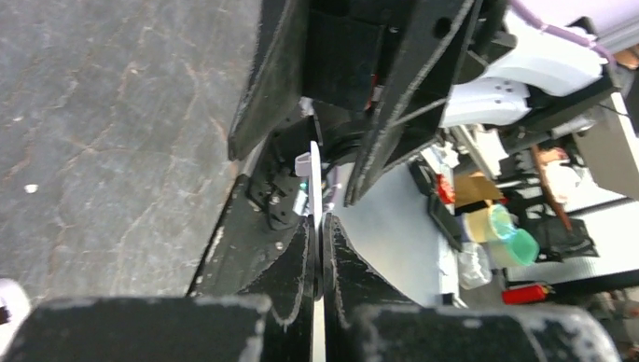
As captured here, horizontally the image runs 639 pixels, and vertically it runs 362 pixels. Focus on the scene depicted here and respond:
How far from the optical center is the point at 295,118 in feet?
1.89

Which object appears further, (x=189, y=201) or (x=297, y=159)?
(x=297, y=159)

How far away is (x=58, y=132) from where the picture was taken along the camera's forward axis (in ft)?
1.06

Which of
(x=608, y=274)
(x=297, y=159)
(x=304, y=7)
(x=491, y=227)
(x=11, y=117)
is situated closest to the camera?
(x=304, y=7)

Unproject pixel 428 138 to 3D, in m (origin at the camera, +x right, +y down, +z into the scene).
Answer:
(0.057, -0.022, 0.207)

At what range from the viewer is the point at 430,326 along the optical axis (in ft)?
0.11

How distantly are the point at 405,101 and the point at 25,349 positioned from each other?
15.1 centimetres

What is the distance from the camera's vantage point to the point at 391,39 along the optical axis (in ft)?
0.63

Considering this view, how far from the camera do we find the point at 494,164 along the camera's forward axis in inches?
56.43

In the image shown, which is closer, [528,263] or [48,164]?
[48,164]

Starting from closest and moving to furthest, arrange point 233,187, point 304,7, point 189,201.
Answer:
point 304,7 → point 189,201 → point 233,187

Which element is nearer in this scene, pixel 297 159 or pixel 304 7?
pixel 304 7

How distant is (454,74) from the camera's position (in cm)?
18.7

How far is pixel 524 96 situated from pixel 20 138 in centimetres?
50.0

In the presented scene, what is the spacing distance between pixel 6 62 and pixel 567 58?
0.50 metres

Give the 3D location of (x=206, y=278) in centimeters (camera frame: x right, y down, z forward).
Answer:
(-10.8, 9.3, 38.8)

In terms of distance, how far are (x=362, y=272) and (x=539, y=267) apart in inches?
173.75

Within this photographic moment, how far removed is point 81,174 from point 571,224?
400.9cm

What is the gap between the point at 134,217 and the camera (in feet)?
1.15

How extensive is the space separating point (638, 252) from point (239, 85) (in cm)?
439.6

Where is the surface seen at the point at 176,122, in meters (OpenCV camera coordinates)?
(-0.150, -0.062, 0.423)

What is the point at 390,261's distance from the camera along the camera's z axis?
68.2cm

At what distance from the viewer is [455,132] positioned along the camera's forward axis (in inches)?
51.40
